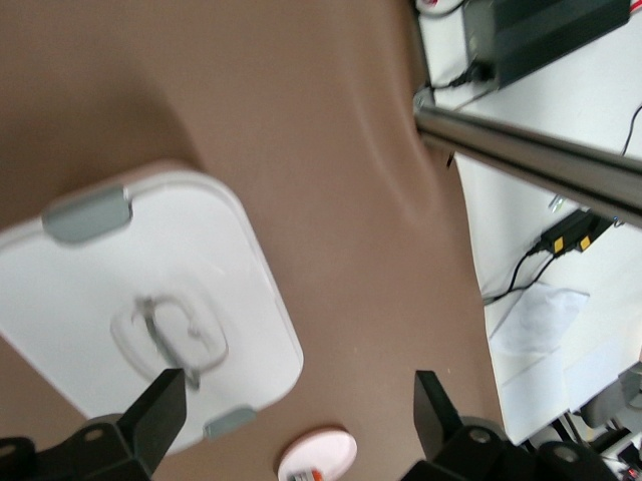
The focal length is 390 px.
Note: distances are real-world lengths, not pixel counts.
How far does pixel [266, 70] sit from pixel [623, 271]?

~1049 mm

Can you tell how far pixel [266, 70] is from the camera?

Close to 462 mm.

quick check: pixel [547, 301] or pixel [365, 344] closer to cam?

Pixel [365, 344] is nearer.

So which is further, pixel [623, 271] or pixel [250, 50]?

Farther: pixel [623, 271]

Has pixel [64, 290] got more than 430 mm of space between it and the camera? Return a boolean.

False

